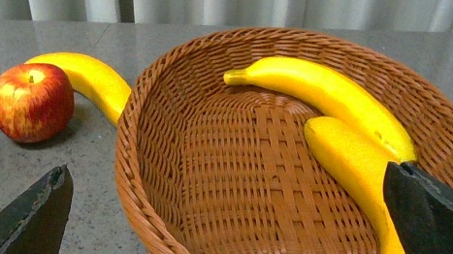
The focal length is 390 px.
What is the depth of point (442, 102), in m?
0.31
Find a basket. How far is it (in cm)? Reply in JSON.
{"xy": [254, 232], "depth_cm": 26.1}
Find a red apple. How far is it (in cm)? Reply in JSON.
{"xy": [32, 94], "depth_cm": 33.4}
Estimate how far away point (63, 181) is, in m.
0.09
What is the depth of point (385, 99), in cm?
36.0
